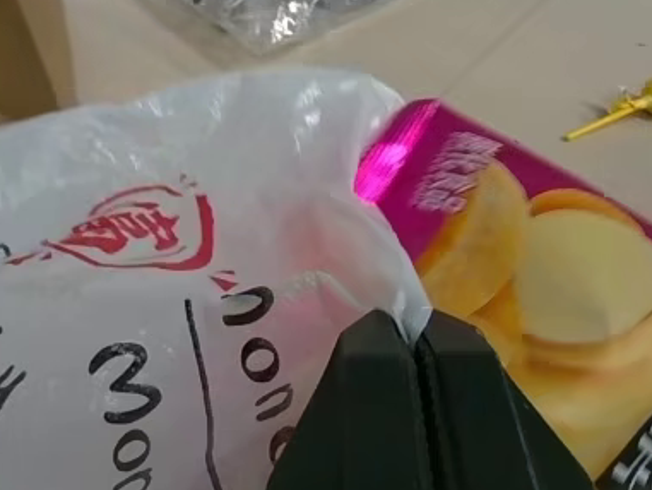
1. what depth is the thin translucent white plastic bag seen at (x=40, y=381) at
10.7 centimetres.
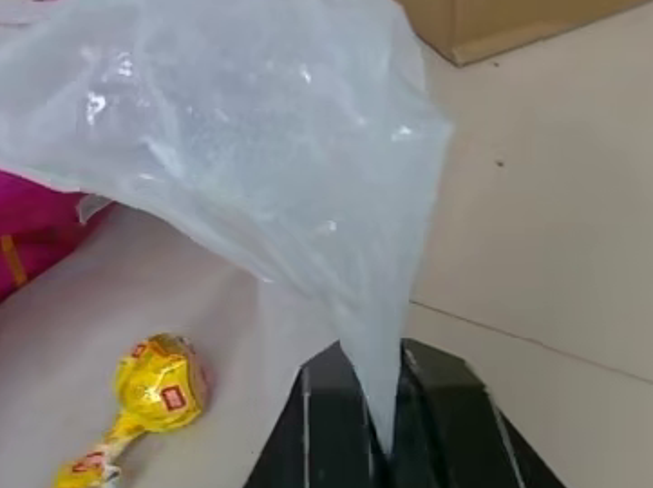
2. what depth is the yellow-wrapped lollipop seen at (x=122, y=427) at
16.3 centimetres.
